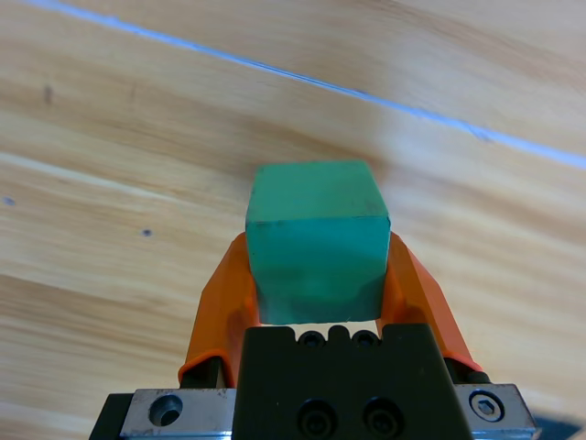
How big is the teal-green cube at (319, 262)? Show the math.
Physical span: about 5.5 cm
Opposite edges: (315, 163), (322, 322)
Apparent span = sqrt((322 - 315)^2 + (322 - 163)^2) = 159 px
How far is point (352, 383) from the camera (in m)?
0.068
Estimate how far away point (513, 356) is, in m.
0.206
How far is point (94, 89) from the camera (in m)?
0.141
